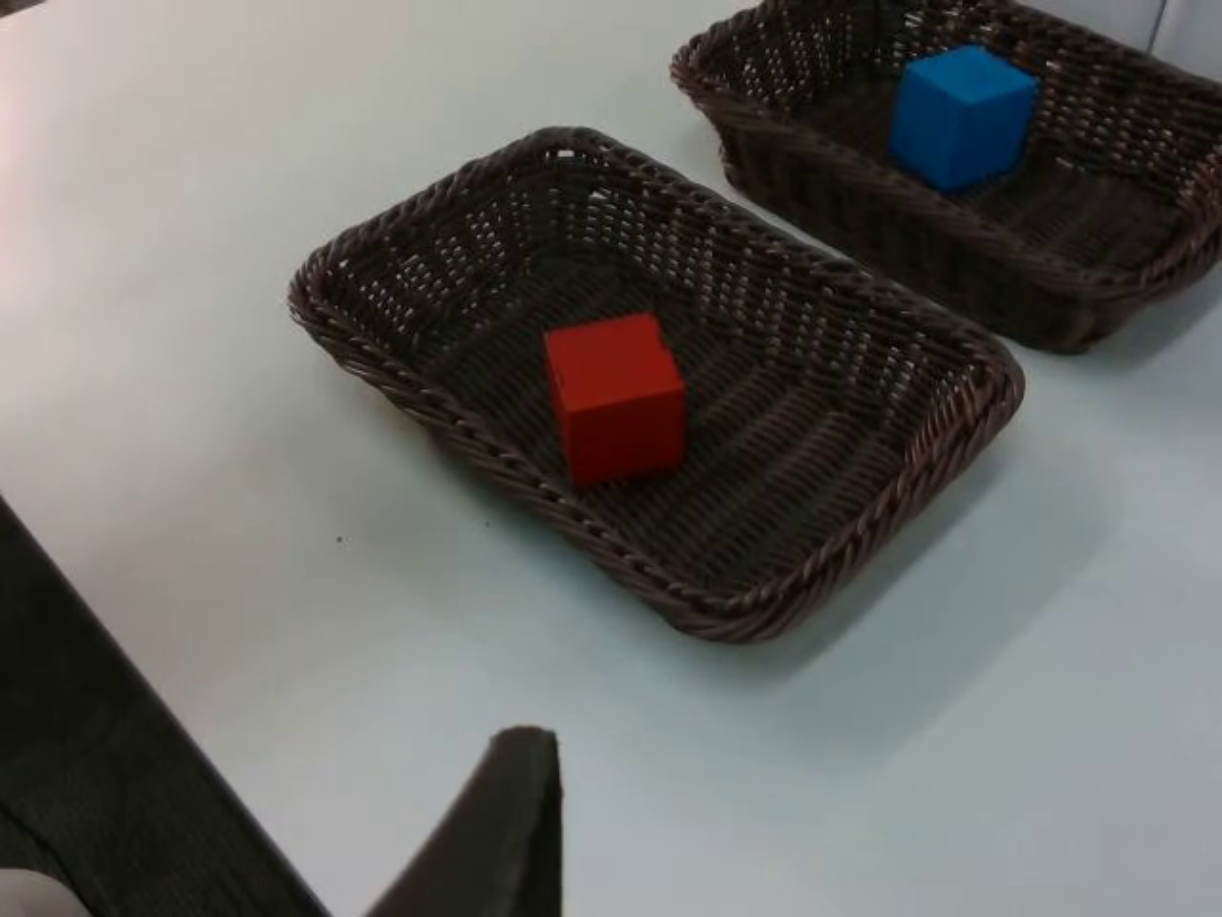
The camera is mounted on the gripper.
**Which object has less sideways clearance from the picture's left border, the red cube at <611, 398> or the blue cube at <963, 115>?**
The red cube.

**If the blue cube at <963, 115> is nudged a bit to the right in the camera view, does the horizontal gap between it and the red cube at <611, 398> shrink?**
No.

